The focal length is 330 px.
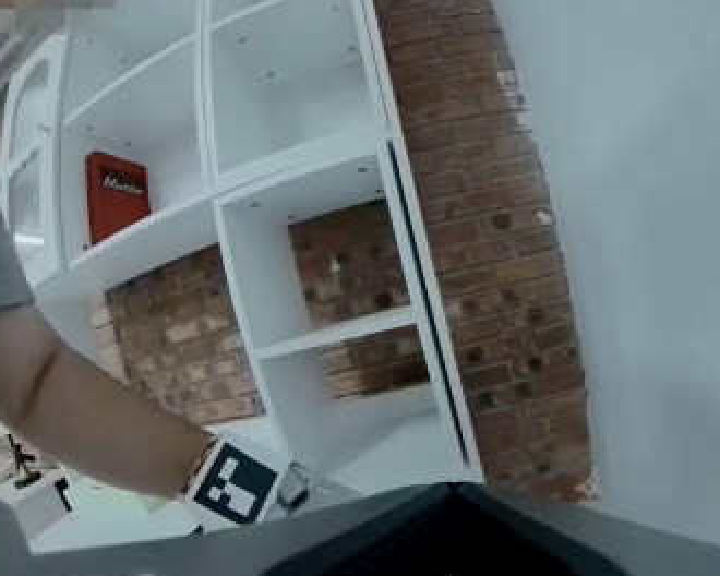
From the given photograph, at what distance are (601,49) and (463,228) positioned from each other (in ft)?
1.475

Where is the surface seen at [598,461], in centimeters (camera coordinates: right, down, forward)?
(58.9, 44.7, 61.9)

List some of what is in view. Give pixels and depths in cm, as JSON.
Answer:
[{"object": "brick wall", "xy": [496, 206], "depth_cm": 70.3}]

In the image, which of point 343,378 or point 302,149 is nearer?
point 302,149

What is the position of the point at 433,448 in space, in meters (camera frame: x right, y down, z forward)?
(0.117, 0.281, 0.527)

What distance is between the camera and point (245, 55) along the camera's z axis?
2.005ft

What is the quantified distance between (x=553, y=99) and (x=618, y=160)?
0.242 meters

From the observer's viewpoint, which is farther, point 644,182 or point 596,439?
point 596,439

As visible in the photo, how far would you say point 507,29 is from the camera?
0.652 m

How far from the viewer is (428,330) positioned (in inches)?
17.22

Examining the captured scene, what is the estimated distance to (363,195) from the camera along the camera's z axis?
25.34 inches

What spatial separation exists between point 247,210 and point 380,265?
0.318m

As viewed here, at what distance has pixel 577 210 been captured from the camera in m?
0.548

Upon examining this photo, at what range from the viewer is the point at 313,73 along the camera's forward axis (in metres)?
0.713

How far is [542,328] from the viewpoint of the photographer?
68.4cm

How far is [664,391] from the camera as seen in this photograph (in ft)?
1.128

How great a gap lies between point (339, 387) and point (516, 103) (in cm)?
80.7

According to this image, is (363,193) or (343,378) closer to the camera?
(363,193)
